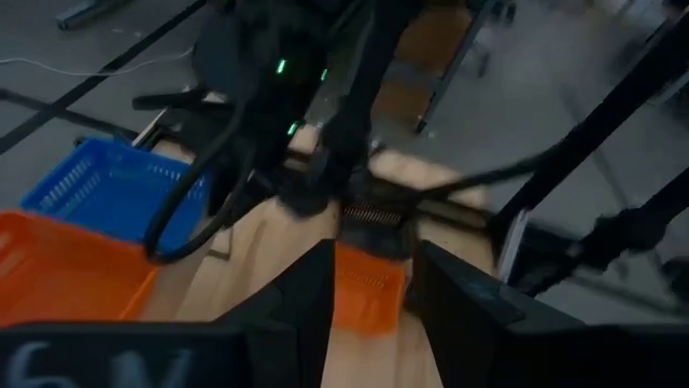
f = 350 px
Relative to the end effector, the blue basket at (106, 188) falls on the left.
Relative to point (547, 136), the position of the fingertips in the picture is lower.
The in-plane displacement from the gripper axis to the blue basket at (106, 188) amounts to 0.302 m left and 0.076 m down.
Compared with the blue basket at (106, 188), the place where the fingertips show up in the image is lower.
